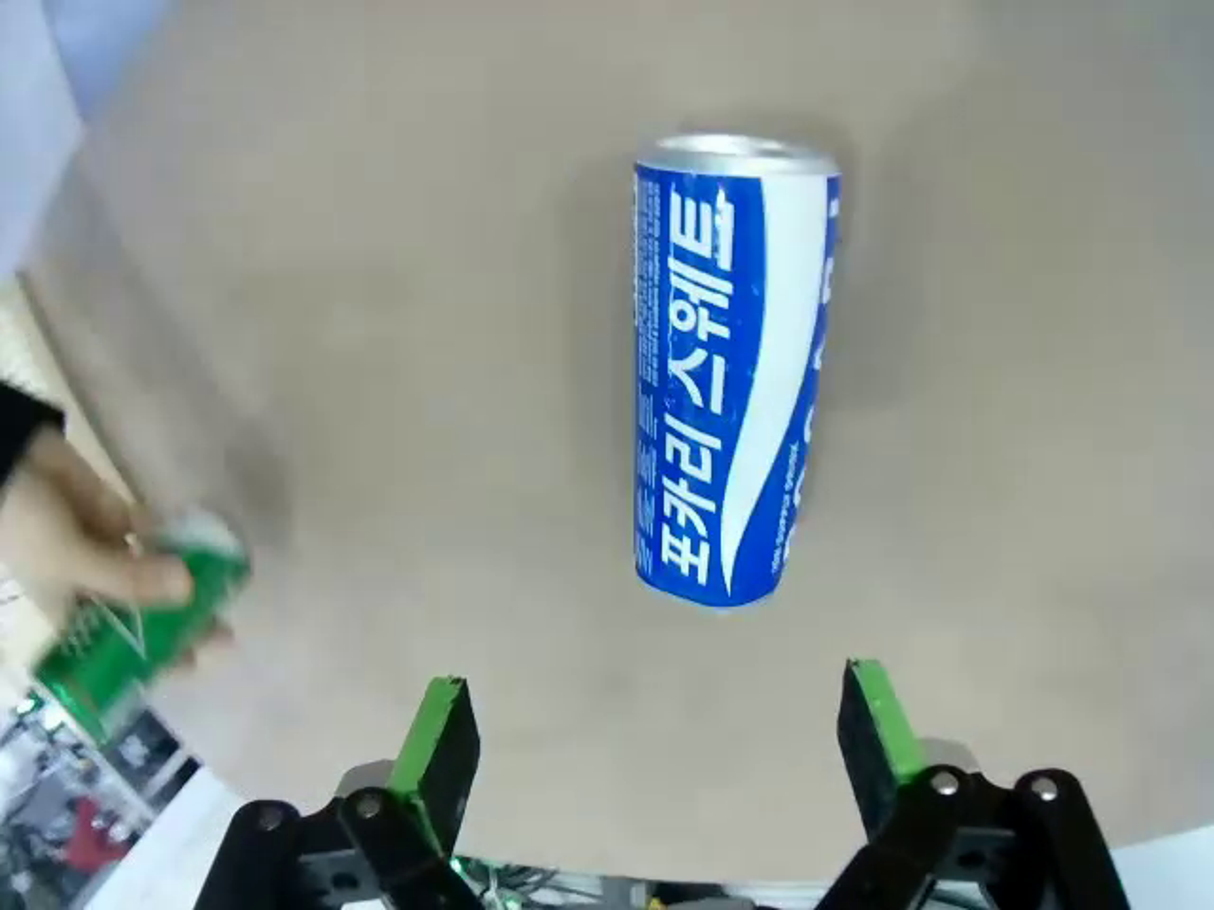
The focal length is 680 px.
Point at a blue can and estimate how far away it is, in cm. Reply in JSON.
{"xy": [735, 213], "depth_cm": 14.4}
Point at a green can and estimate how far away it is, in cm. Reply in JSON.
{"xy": [116, 645], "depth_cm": 26.3}
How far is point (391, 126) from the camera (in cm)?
21.4
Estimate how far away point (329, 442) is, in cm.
30.6
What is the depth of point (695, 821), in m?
0.370
